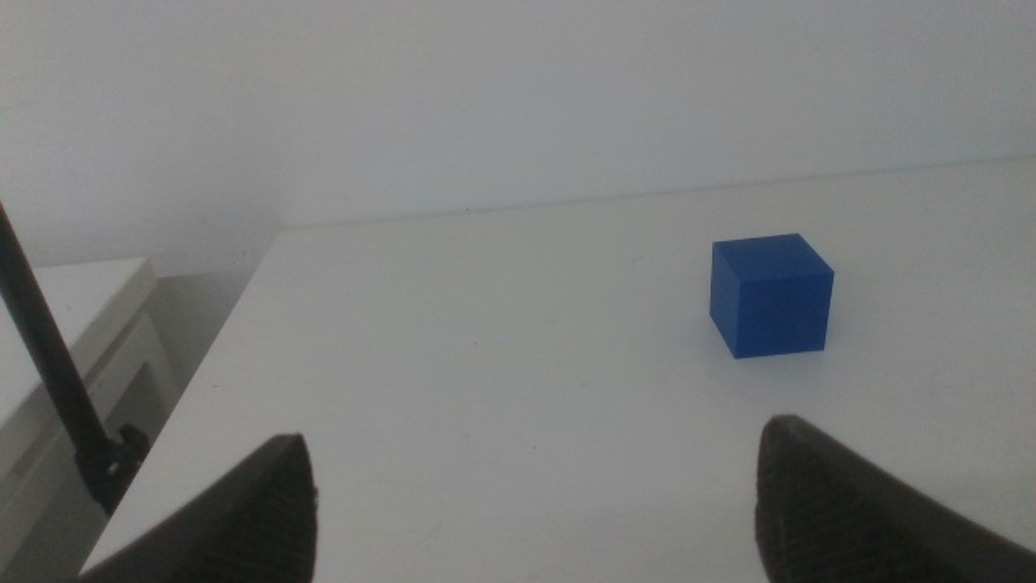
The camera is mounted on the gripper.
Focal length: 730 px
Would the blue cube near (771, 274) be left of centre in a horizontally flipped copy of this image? yes
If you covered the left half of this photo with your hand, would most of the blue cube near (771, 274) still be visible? yes
